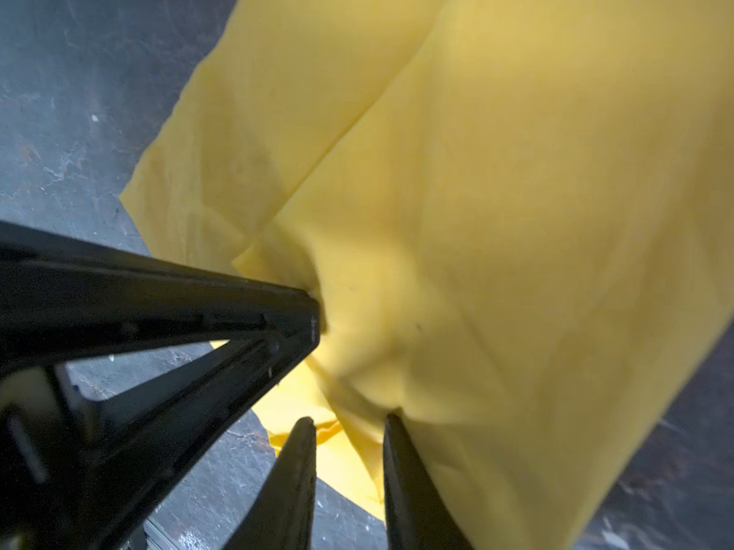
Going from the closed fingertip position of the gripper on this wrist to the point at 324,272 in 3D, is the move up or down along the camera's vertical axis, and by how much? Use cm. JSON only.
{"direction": "up", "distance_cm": 4.8}

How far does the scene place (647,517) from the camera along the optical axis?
0.07 metres

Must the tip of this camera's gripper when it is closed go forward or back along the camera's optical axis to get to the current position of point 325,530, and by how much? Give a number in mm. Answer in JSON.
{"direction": "forward", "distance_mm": 40}

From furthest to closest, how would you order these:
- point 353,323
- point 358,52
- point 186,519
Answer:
1. point 186,519
2. point 353,323
3. point 358,52

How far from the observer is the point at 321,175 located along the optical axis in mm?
75

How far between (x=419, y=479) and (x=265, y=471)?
4.04 inches

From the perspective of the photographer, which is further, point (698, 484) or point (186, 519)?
point (186, 519)

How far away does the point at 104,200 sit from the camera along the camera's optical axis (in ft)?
0.42

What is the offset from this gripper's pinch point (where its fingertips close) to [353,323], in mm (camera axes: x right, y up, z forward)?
(3, 34, -10)

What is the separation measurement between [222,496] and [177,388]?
0.13 metres

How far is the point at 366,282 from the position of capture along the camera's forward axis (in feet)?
0.26

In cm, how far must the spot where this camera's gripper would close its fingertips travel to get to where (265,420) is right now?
4.8

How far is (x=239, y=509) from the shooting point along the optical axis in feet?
0.55

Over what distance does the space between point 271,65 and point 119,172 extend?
0.09m

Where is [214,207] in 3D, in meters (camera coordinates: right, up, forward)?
(-0.049, 0.021, 0.096)

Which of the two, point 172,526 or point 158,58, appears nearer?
point 158,58

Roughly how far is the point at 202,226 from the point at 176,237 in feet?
0.05

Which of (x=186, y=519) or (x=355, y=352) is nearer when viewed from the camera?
(x=355, y=352)

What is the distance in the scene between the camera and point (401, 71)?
6.2 cm

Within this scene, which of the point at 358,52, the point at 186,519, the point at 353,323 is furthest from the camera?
the point at 186,519

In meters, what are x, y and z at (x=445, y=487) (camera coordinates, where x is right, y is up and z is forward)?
(0.020, -0.052, 0.083)

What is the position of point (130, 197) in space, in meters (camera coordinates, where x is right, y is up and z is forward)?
(-0.092, 0.028, 0.114)

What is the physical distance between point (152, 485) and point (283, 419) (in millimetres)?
58

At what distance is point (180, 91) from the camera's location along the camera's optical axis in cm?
9.1

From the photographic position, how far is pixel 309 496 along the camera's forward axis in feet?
0.28

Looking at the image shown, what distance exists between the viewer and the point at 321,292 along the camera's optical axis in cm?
8.7

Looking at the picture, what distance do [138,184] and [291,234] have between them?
0.07 metres
